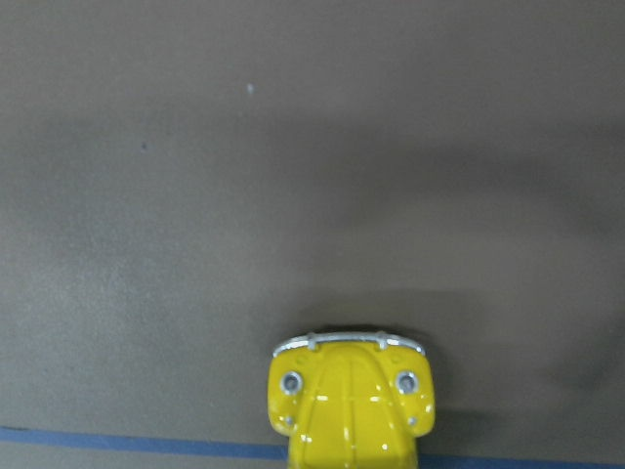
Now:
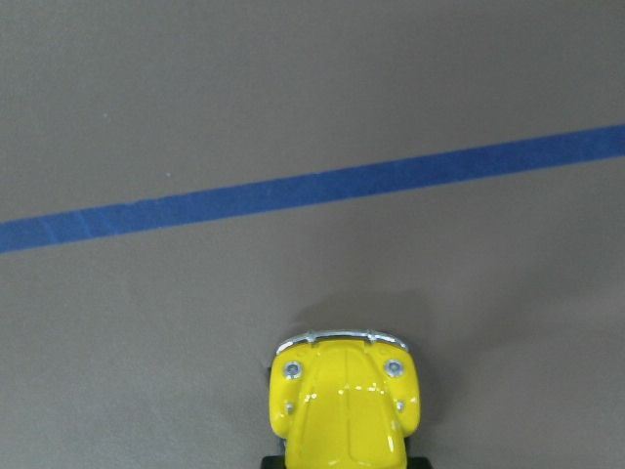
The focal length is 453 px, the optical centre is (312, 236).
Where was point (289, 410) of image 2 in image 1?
moved
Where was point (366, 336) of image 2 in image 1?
moved
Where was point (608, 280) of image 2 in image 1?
out of view
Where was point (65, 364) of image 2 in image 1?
out of view
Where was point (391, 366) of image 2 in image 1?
moved
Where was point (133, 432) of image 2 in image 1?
out of view
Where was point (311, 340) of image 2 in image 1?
moved
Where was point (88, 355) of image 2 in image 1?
out of view
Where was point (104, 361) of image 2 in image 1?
out of view
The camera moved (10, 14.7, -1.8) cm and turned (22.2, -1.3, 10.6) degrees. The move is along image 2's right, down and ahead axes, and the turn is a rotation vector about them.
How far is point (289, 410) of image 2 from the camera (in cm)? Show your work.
Match in image 1: it moved, so can't triangulate
Estimated depth ~ 13.5 cm
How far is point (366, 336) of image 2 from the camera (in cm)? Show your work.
Match in image 1: it moved, so can't triangulate
Estimated depth ~ 14.7 cm
